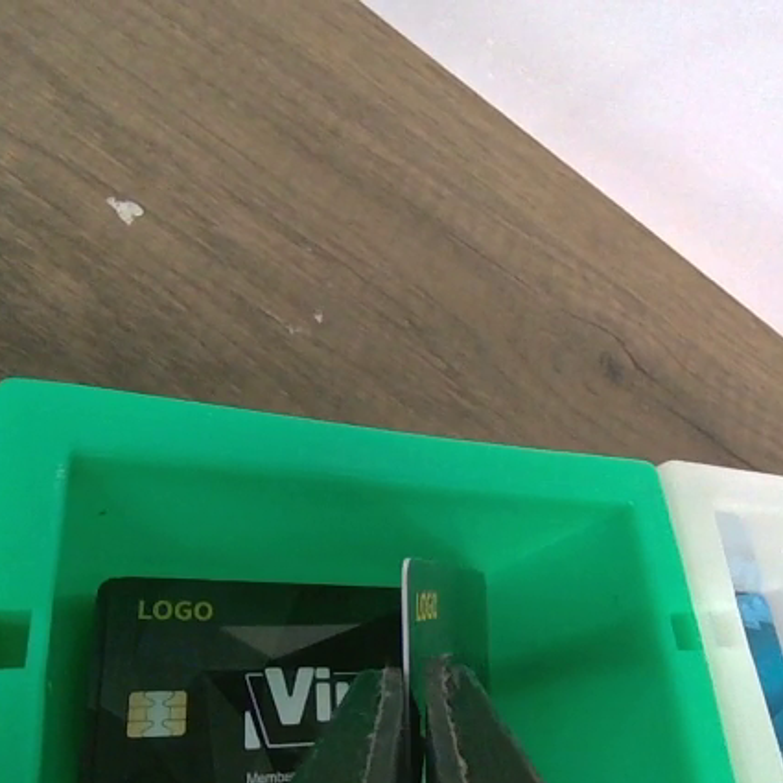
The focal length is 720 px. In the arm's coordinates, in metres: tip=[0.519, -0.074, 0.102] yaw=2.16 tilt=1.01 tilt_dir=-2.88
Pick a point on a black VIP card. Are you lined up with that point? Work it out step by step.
Black VIP card: at (222, 680)
Where the gripper would land if it went straight down: (270, 754)
Gap right in the image ≈ -0.012 m
Gap up in the image ≈ 0.013 m
Image right, in the arm's axes = (cos(yaw), sin(yaw)) = (cos(2.16), sin(2.16)) = (-0.556, 0.831)
Image up, in the arm's axes = (-sin(yaw), cos(yaw)) = (-0.831, -0.556)
Move = gap right × image right + gap up × image up = -0.012 × (-0.556, 0.831) + 0.013 × (-0.831, -0.556) = (-0.004, -0.017) m
Goal = tip + move = (0.519, -0.074) + (-0.004, -0.017) = (0.515, -0.091) m
Distance to move = √((-0.004)² + (-0.017)²) = 0.017 m
Lined up (within 0.02 m)? 0.017 < 0.02, so yes
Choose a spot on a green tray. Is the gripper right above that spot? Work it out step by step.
Green tray: at (102, 483)
Where the gripper would land if it went straight down: (270, 754)
Gap right in the image ≈ -0.043 m
Gap up in the image ≈ 0.031 m
Image right, in the arm's axes = (cos(yaw), sin(yaw)) = (cos(2.16), sin(2.16)) = (-0.556, 0.831)
Image up, in the arm's axes = (-sin(yaw), cos(yaw)) = (-0.831, -0.556)
Move = gap right × image right + gap up × image up = -0.043 × (-0.556, 0.831) + 0.031 × (-0.831, -0.556) = (-0.002, -0.053) m
Goal = tip + move = (0.519, -0.074) + (-0.002, -0.053) = (0.517, -0.127) m
Distance to move = √((-0.002)² + (-0.053)²) = 0.053 m
Lined up (within 0.02 m)? 0.053 ≥ 0.02, so no
